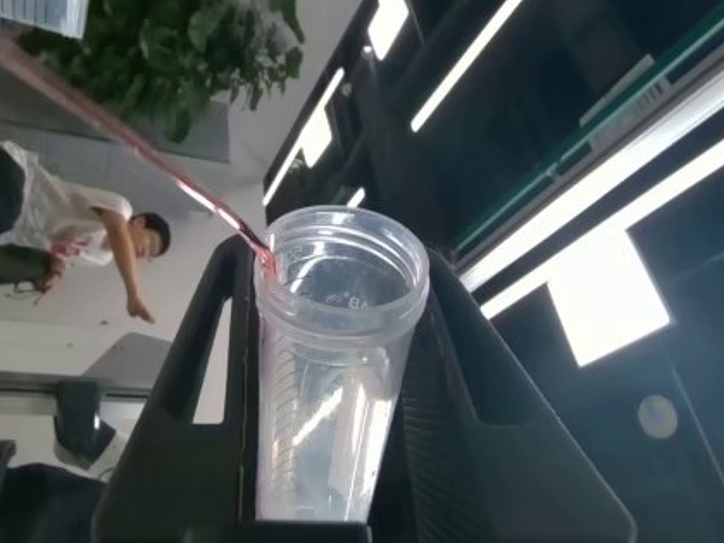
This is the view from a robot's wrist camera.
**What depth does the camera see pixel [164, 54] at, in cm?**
260.3 centimeters.

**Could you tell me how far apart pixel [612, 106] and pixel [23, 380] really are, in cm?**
269.3 centimeters.

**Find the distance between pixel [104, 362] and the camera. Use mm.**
1724 millimeters.

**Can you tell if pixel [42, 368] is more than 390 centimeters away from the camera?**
No.

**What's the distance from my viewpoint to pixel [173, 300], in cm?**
329.4 centimeters.

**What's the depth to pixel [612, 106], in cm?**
274.7 centimeters.

